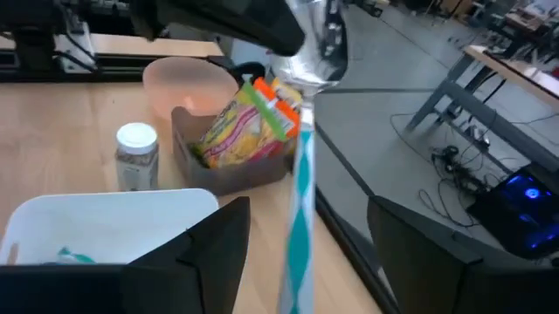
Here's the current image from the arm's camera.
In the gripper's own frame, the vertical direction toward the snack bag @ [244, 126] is down.
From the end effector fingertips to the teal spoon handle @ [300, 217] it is 5 mm.
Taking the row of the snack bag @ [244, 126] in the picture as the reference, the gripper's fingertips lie below it.
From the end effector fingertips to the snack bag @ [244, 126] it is 337 mm.
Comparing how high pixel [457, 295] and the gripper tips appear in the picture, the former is lower.
